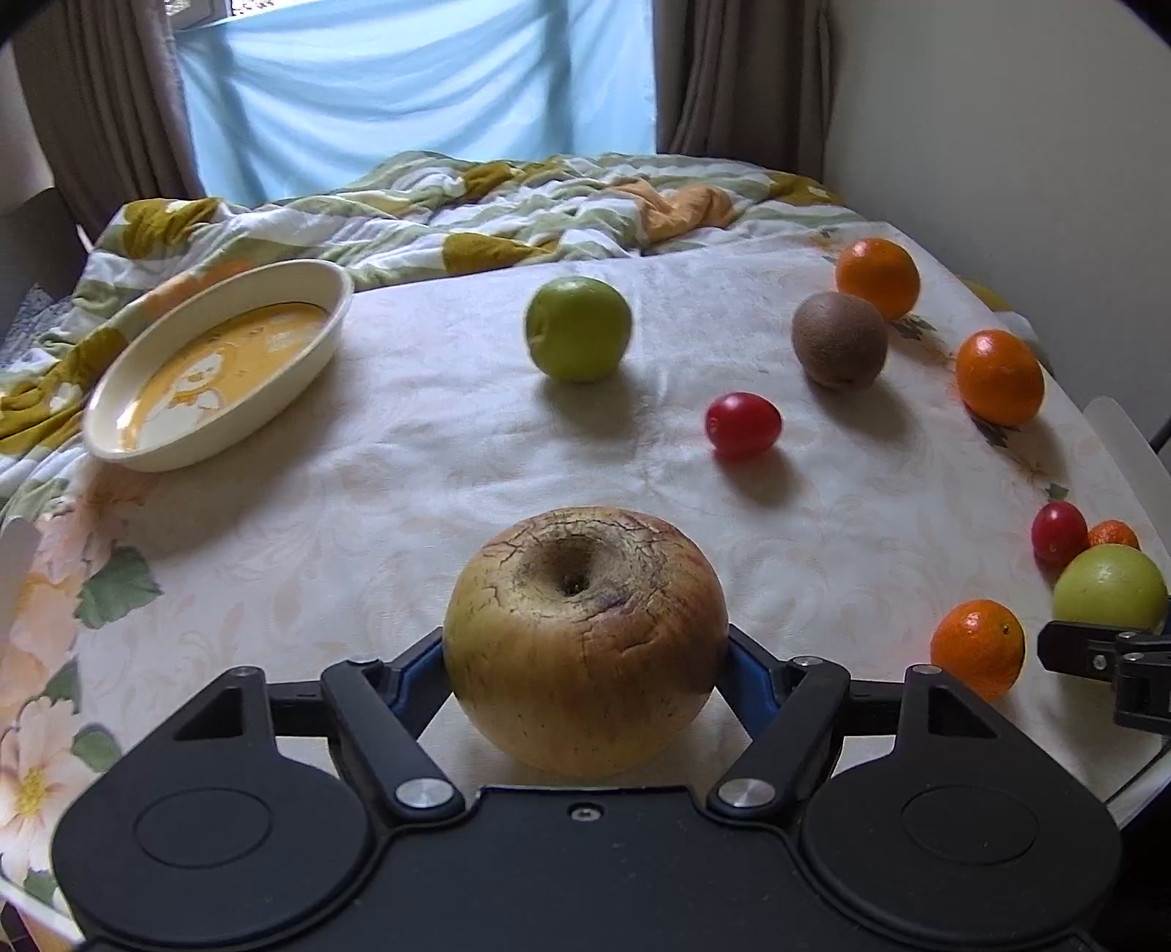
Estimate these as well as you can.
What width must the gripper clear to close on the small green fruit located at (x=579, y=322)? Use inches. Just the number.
1.9
